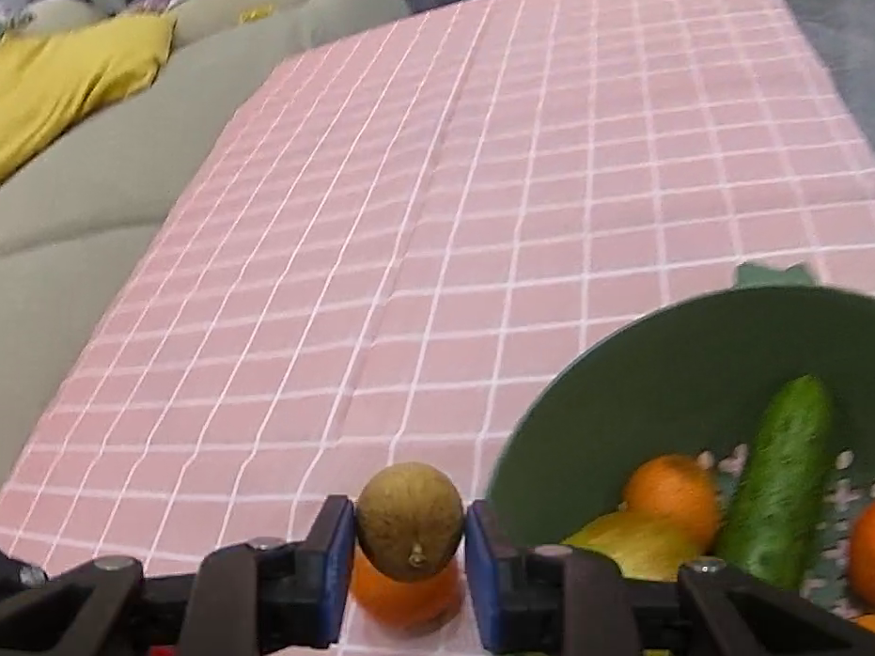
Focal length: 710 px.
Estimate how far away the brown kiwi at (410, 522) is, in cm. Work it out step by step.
Real span ≈ 2.4 cm
Opposite edges: (410, 462), (410, 581)
Span in the image = 581 - 462 = 119 px
Depth = focal length * real span / span in the image = 710 * 2.4 / 119 = 14.3 cm
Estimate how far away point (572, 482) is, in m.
0.26
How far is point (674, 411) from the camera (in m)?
0.27
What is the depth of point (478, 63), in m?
0.70
